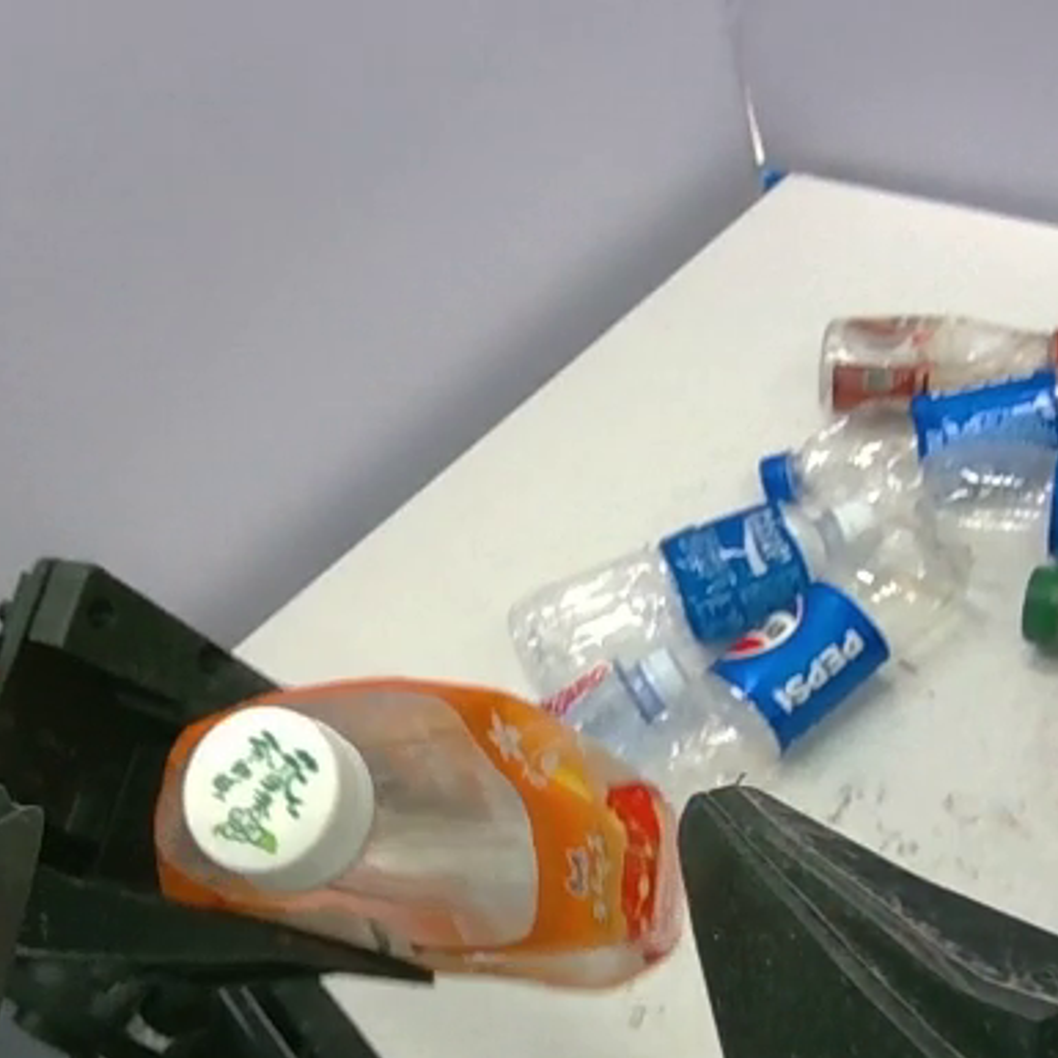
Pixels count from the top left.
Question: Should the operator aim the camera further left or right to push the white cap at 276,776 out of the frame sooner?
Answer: right

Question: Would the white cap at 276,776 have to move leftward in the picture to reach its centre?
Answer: no

